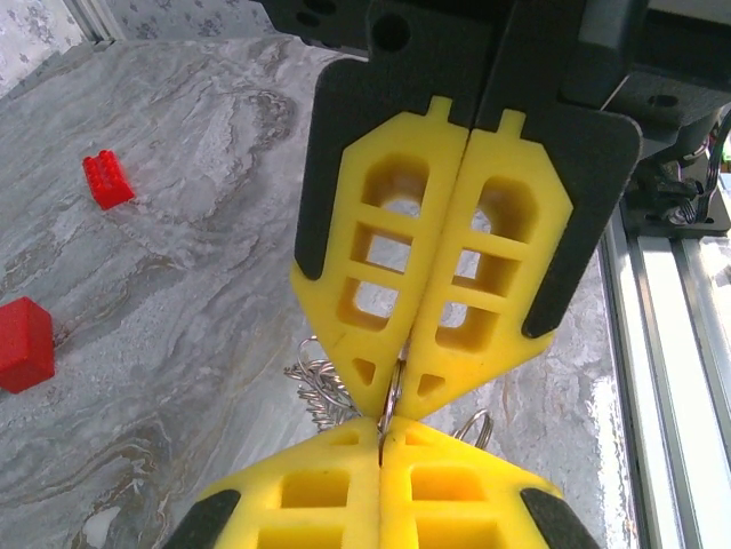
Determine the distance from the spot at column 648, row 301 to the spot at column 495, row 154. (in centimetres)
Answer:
29 cm
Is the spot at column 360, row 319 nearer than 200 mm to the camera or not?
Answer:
yep
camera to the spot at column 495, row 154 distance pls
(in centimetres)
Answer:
7 cm
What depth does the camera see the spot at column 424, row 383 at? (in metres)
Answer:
0.09 m
